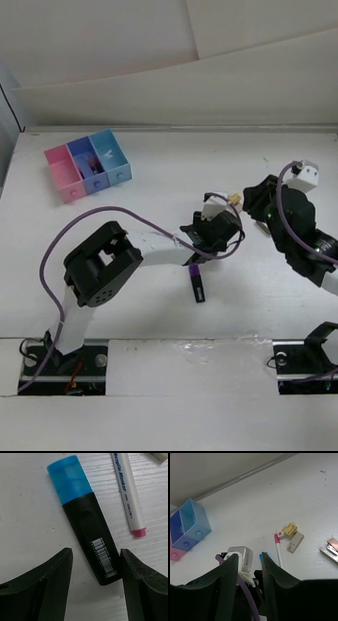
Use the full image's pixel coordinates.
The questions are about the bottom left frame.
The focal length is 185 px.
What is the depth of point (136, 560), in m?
0.113
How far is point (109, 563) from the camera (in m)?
0.147
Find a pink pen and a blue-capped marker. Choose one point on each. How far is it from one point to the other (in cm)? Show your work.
Pink pen: at (123, 477), depth ≈ 14.9 cm
Blue-capped marker: at (85, 541), depth ≈ 14.6 cm
Offset across the image ≈ 6.0 cm
Depth offset = 14.9 - 14.6 = 0.3 cm
Total distance = √(offset across the image² + depth offset²) = √(6.0² + 0.3²) = 6.0 cm
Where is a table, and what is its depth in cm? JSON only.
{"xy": [7, 487], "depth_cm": 15.2}
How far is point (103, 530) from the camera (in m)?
0.145
